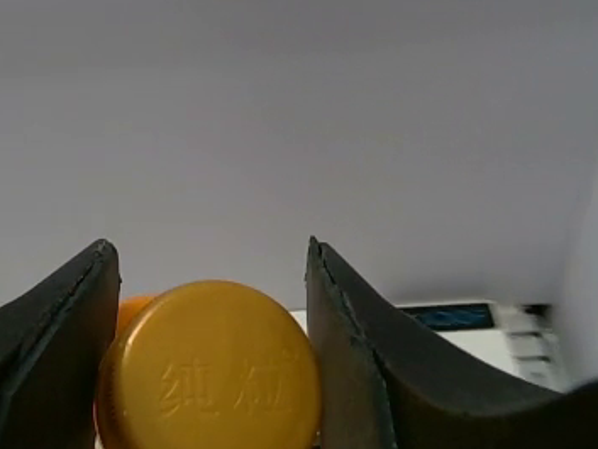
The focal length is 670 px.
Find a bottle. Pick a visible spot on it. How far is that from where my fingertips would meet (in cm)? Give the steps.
Where the fingertips would meet: pixel (212, 258), depth ≈ 14.9 cm
Bottle: pixel (209, 378), depth ≈ 10.8 cm
Forward = object depth - fingertip depth = 10.8 - 14.9 = -4.1 cm
Right of the fingertips ≈ 0.1 cm
Down from the fingertips ≈ 1.5 cm
Distance = √(forward² + right² + down²) = √((-4.1)² + 0.1² + 1.5²) = 4.4 cm
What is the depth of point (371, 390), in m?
0.076
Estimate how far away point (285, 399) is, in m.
0.109
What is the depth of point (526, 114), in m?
0.537
